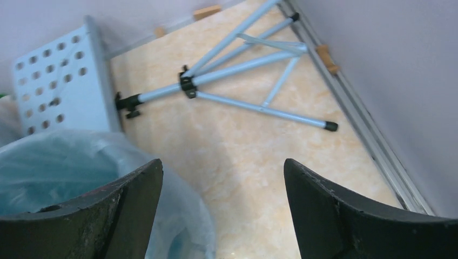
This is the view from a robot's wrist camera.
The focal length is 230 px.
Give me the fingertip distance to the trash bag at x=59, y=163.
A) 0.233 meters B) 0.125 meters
A
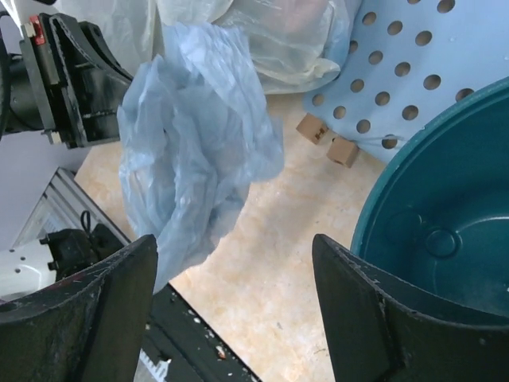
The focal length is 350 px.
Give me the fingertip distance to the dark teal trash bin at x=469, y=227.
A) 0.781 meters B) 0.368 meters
B
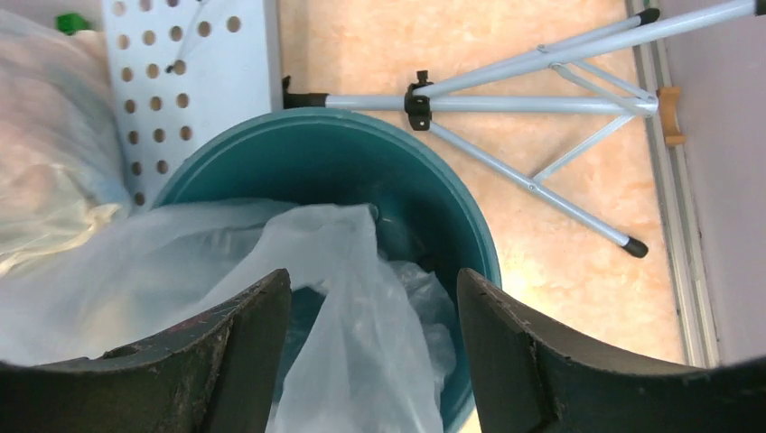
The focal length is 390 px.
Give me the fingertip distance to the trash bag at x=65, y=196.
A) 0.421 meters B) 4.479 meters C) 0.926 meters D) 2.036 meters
A
